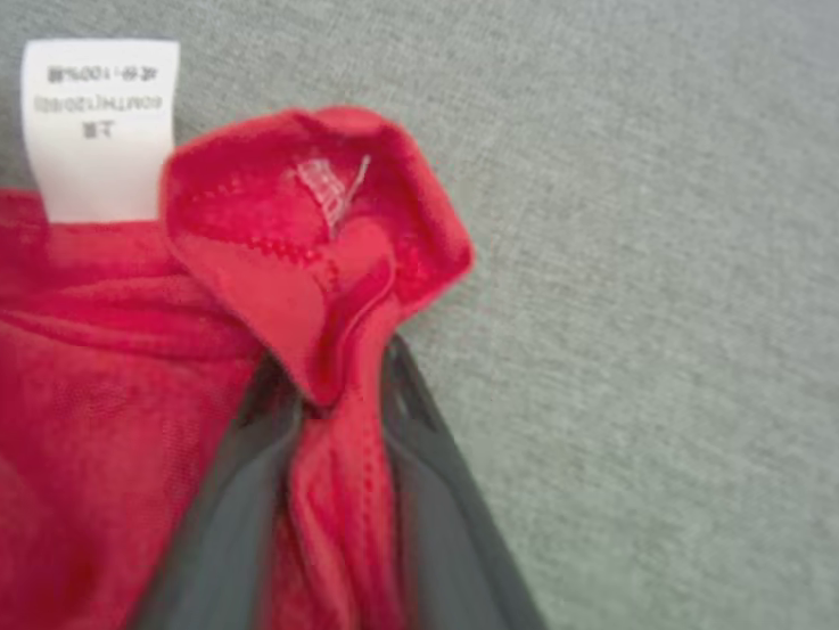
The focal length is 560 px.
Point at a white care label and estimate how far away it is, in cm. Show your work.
Position in the image: (99, 83)
Edge pixels: (100, 40), (100, 221)
Apparent size = 221 - 40 = 181 px
True size ≈ 2.8 cm
Depth = focal length · true size / apparent size = 560 · 2.8 / 181 = 8.7 cm
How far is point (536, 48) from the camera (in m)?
0.126
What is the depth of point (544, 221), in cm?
10.9
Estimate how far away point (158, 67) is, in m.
0.087
